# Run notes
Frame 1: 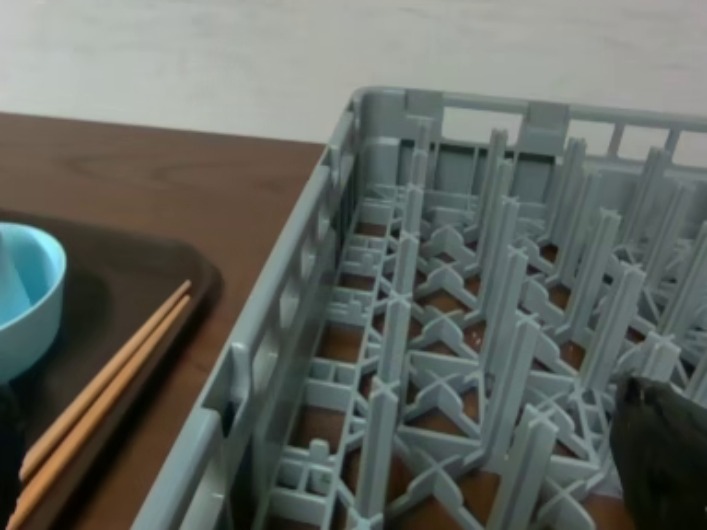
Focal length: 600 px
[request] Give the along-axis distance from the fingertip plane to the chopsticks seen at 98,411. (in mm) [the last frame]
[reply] 151 mm.
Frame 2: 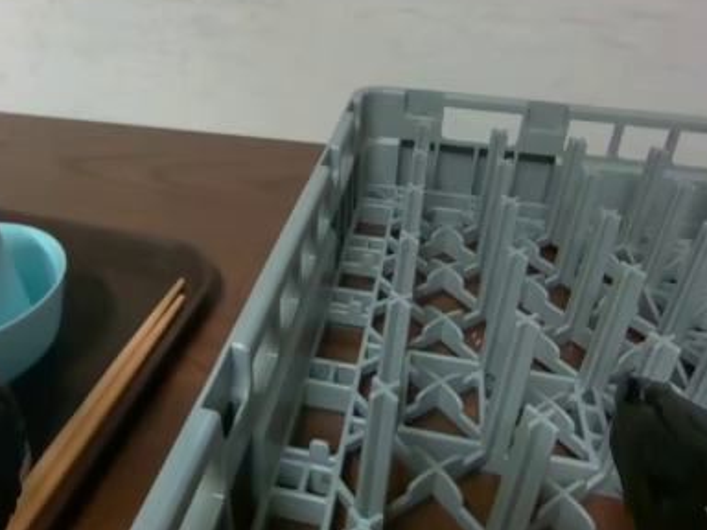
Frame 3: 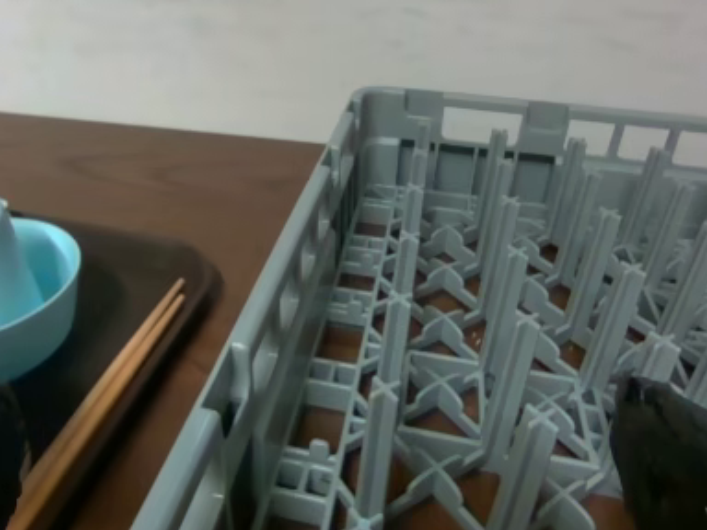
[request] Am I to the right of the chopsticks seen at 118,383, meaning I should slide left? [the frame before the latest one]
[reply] Yes.
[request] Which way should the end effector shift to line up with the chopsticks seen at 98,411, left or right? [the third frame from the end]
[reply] Left.
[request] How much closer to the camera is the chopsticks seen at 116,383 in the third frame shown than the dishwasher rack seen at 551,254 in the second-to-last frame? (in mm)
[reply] 140 mm.
